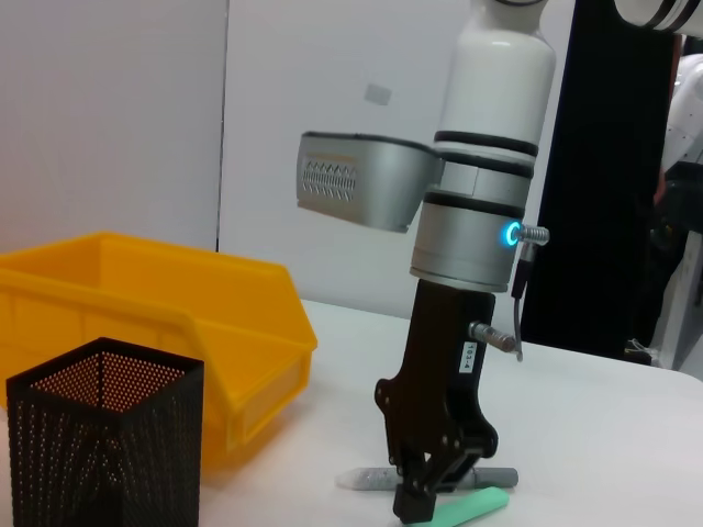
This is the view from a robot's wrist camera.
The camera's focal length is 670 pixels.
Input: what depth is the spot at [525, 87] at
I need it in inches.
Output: 13.8 inches
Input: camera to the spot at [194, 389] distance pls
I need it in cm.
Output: 36.6 centimeters
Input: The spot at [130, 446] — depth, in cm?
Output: 32.1 centimeters
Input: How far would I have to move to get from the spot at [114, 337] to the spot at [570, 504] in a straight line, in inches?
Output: 13.0 inches
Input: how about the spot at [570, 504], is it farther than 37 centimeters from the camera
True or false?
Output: true
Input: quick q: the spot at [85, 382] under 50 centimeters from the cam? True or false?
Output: true
